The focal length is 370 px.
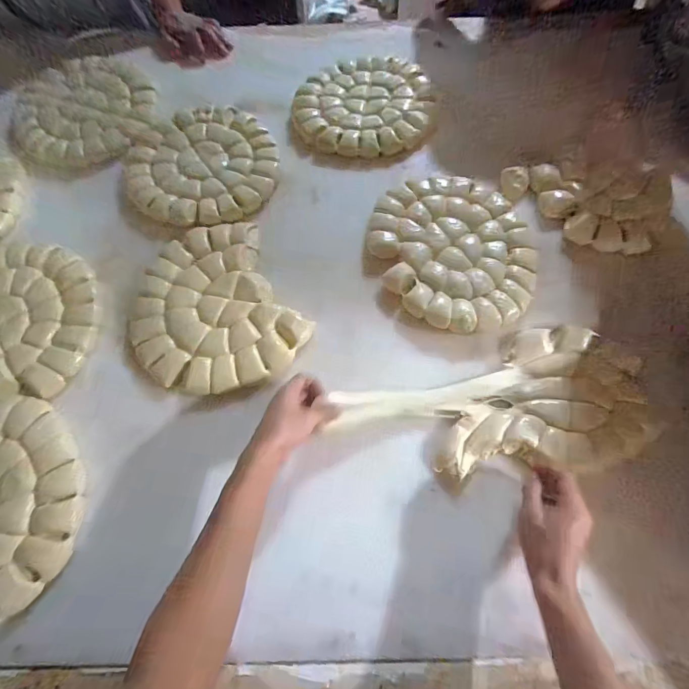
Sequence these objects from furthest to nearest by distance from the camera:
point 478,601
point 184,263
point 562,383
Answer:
point 184,263
point 562,383
point 478,601

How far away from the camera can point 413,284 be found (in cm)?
55.9

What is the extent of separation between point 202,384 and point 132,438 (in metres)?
0.116

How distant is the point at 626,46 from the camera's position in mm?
695

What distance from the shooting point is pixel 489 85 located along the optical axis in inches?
32.66

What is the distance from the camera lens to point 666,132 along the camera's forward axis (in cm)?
67.5

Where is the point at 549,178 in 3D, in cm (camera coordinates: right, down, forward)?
(34.7, -28.2, 62.3)

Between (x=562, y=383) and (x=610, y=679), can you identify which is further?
(x=562, y=383)

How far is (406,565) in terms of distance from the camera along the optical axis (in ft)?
1.474

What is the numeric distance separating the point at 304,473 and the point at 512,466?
263 millimetres

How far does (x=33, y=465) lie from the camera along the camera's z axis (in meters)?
0.460

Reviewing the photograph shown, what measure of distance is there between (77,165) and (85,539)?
25.68 inches

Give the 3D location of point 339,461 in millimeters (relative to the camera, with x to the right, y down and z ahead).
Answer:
(-7, 151, 475)

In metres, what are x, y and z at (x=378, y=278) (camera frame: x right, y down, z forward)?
(0.052, -0.102, 0.570)

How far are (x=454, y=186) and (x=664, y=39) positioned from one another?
474 mm

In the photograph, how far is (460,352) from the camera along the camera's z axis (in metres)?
0.531

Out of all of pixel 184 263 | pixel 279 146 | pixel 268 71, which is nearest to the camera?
pixel 184 263

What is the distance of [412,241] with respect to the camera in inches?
23.26

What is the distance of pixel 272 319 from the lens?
54.2 centimetres

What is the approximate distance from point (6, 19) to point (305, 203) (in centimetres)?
85.8

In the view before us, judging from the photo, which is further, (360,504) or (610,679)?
(360,504)

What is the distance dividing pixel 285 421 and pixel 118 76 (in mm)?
847

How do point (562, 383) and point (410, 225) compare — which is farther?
point (410, 225)
